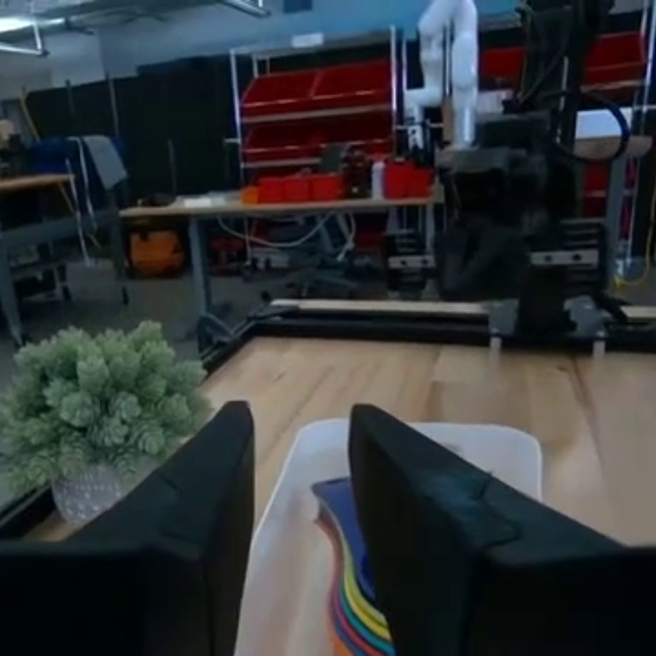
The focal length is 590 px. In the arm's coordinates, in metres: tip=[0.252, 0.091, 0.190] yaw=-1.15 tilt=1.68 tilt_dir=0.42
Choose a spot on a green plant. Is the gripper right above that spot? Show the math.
Green plant: pixel (101, 399)
Spot straight below the gripper: below the picture
Offset right in the picture: about -0.113 m
Offset up in the picture: about 0.236 m
Picture right, in the arm's axes = (cos(yaw), sin(yaw)) = (cos(-1.15), sin(-1.15)) = (0.408, -0.913)
Picture up, in the arm's axes = (-sin(yaw), cos(yaw)) = (0.913, 0.408)
Move = offset right * picture right + offset up * picture up = -0.113 * (0.408, -0.913) + 0.236 * (0.913, 0.408) = (0.169, 0.199) m
Target = tip + move = (0.252, 0.091) + (0.169, 0.199) = (0.421, 0.290) m
Length of the move = sqrt(0.169^2 + 0.199^2) = 0.261 m
Lined up (within 0.02 m)? 0.261 >= 0.02, so no
